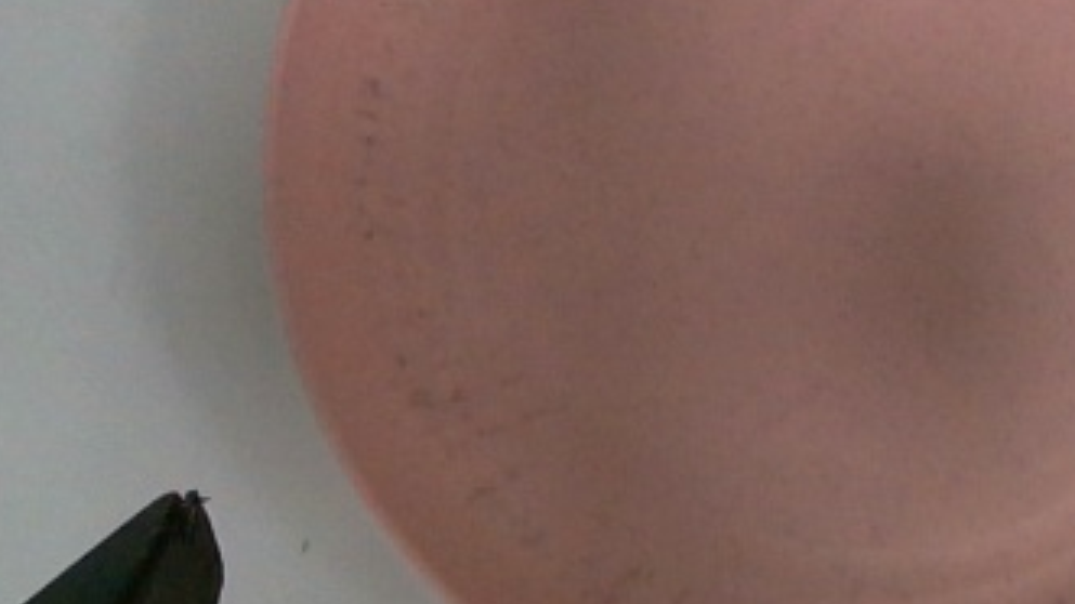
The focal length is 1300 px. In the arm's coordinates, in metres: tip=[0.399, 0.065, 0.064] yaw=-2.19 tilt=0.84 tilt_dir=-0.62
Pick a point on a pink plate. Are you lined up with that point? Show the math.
Pink plate: at (885, 147)
Spot straight below the gripper: (628, 592)
Gap right in the image ≈ 0.050 m
Gap up in the image ≈ 0.087 m
Image right, in the arm's axes = (cos(yaw), sin(yaw)) = (cos(-2.19), sin(-2.19)) = (-0.580, -0.814)
Image up, in the arm's axes = (-sin(yaw), cos(yaw)) = (0.814, -0.580)
Move = gap right * image right + gap up * image up = 0.050 * (-0.580, -0.814) + 0.087 * (0.814, -0.580) = (0.042, -0.091) m
New position = tip + move = (0.399, 0.065) + (0.042, -0.091) = (0.441, -0.026) m
Length of the move = sqrt(0.042^2 + (-0.091)^2) = 0.100 m
Lined up (within 0.02 m)? 0.100 >= 0.02, so no
